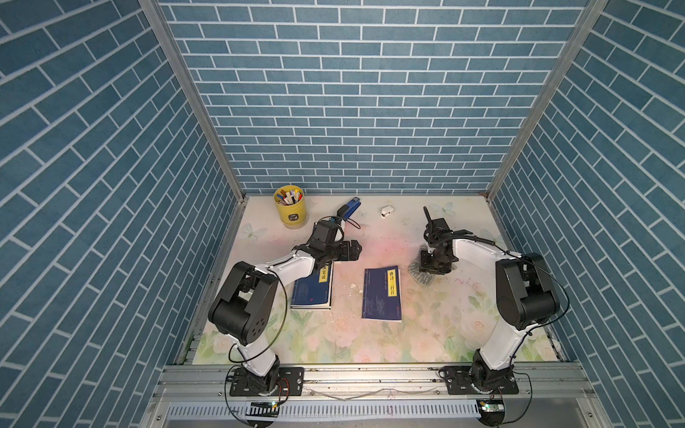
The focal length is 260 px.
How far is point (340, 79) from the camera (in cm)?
86.9
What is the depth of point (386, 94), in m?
0.91
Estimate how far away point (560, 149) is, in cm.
86.0
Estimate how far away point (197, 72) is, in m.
0.85
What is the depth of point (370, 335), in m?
0.84
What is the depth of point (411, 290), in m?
0.94
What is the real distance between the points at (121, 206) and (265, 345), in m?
0.48
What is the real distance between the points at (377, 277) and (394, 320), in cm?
16.0
